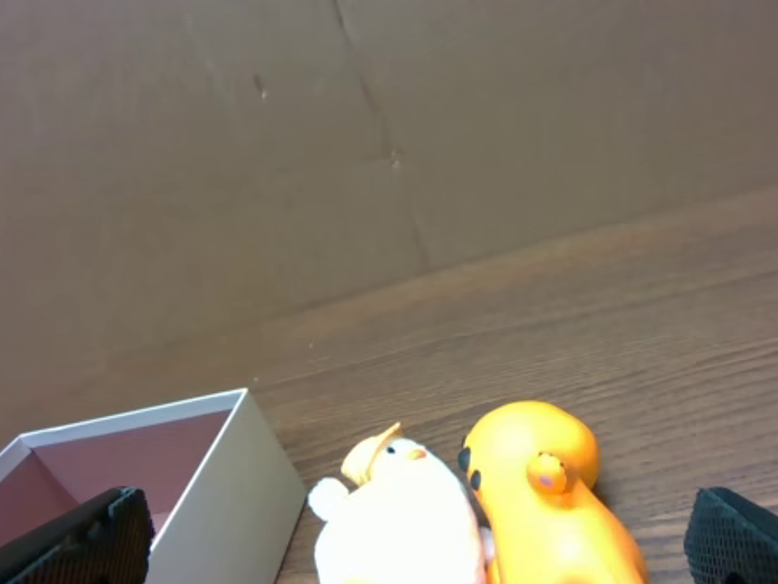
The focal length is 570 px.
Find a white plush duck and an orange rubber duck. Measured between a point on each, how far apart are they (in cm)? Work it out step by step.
White plush duck: at (399, 544), depth ≈ 24.0 cm
Orange rubber duck: at (569, 576), depth ≈ 20.3 cm
Gap across the image ≈ 6.2 cm
Depth gap = 24.0 - 20.3 = 3.7 cm
Total distance = sqrt(gap across the image^2 + depth gap^2) = sqrt(6.2^2 + 3.7^2) = 7.2 cm
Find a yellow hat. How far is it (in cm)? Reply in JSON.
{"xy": [359, 460], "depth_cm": 32.4}
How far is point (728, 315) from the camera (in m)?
0.398
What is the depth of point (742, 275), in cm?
43.4
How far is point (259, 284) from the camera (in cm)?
66.3
